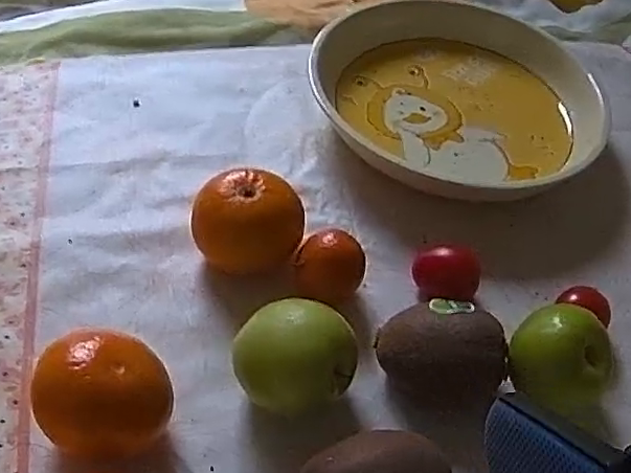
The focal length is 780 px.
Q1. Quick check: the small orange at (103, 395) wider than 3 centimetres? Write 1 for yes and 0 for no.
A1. 1

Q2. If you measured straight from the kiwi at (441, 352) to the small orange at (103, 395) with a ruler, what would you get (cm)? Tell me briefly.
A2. About 15.0 centimetres apart.

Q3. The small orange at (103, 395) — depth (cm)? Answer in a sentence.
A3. Its depth is about 31.3 centimetres.

